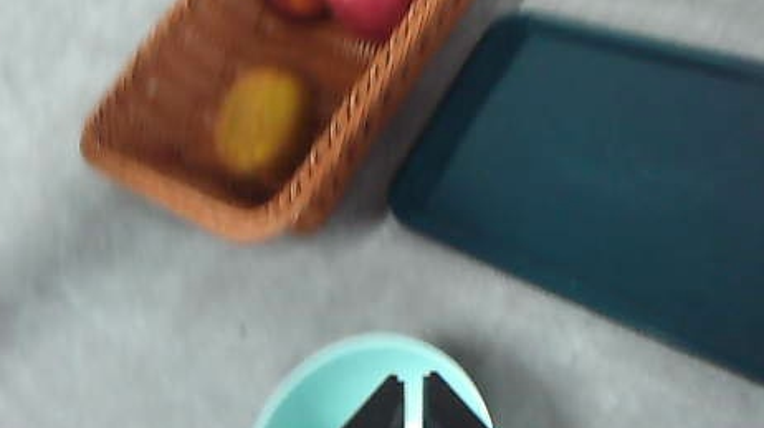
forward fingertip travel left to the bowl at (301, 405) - 19.9 cm
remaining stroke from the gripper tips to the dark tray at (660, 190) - 26.3 cm
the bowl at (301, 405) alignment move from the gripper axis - left by 5.3 cm / down by 14.1 cm
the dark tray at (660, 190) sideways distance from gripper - right by 13.0 cm
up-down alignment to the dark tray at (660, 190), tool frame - down by 5.4 cm
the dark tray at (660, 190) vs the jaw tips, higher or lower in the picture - higher
